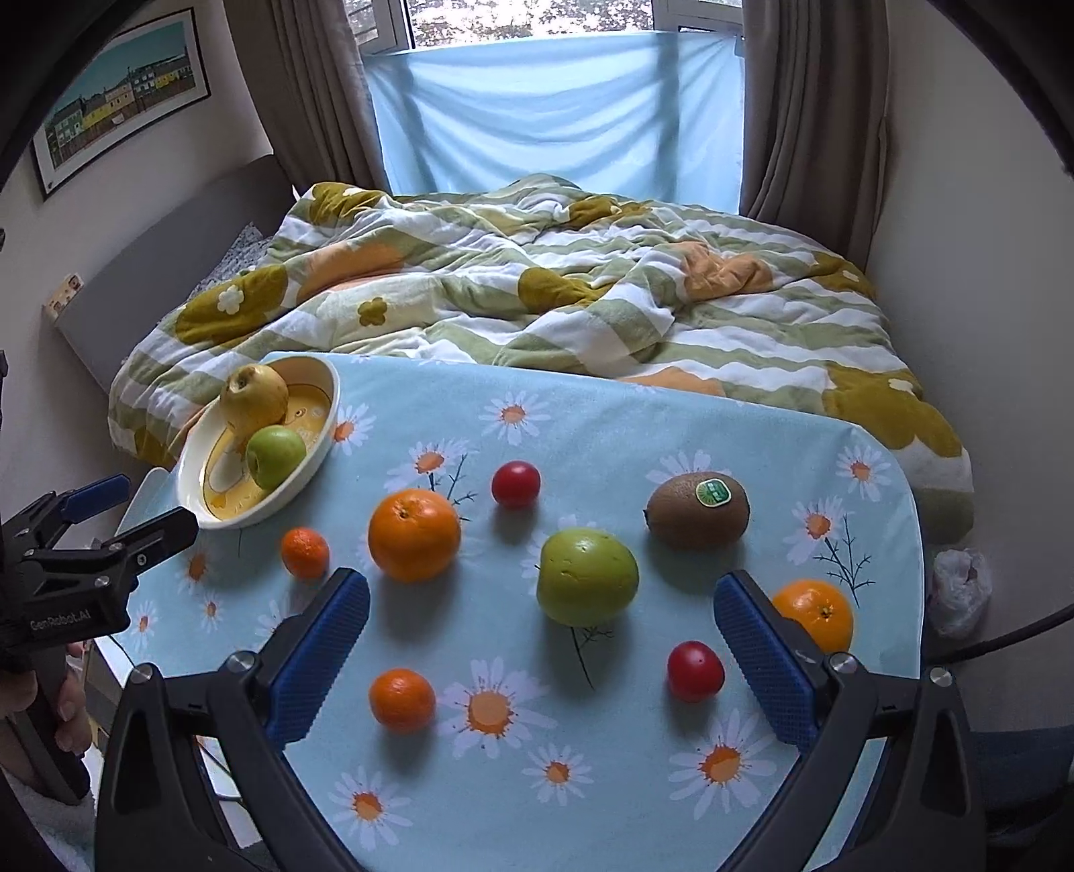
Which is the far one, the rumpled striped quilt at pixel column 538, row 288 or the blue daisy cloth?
The rumpled striped quilt
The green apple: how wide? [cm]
About 5.2 cm
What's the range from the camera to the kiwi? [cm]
About 22.3 cm
